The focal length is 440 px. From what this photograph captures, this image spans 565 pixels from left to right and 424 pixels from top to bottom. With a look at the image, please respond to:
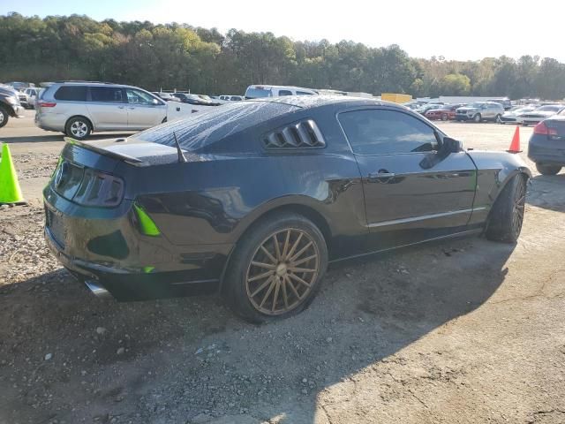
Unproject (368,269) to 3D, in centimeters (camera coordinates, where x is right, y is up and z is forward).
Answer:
(80, -54, 412)

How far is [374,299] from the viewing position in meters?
3.57

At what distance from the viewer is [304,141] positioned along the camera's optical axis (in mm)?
3191

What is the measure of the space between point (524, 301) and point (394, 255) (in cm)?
110

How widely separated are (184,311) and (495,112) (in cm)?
3528

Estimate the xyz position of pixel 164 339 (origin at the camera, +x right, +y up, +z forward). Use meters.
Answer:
(-0.77, -0.84, 2.91)

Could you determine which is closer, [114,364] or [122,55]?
[114,364]

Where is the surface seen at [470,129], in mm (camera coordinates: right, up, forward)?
(10343, 4551, 24484)

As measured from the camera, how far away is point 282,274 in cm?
308

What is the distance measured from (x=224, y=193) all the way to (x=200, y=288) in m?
0.63

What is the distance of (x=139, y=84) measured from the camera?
79.2 meters

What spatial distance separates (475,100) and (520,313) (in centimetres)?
6864

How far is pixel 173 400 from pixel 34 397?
0.74 metres

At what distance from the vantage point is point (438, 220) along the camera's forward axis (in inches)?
158

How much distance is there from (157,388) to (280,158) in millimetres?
1603

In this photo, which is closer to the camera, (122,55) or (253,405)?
(253,405)

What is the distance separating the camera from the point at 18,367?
8.51 ft

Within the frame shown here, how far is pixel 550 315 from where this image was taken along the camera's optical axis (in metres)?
3.43

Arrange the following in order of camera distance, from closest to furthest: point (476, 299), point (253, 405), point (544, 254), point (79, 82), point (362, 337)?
1. point (253, 405)
2. point (362, 337)
3. point (476, 299)
4. point (544, 254)
5. point (79, 82)

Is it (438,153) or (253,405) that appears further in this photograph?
(438,153)

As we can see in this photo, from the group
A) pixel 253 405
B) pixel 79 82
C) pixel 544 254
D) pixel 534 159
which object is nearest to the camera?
pixel 253 405

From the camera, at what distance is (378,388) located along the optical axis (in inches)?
99.7

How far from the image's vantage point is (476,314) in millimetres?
3400
